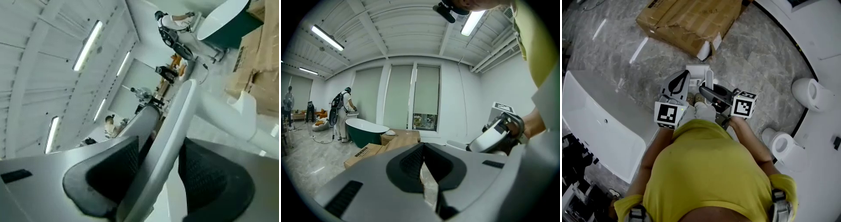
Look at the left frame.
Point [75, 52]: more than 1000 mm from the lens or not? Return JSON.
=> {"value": true}
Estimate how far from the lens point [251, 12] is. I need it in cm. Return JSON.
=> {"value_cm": 59.0}
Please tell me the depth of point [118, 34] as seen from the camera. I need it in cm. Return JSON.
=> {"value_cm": 378.8}
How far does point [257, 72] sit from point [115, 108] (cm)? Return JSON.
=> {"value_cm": 585.0}
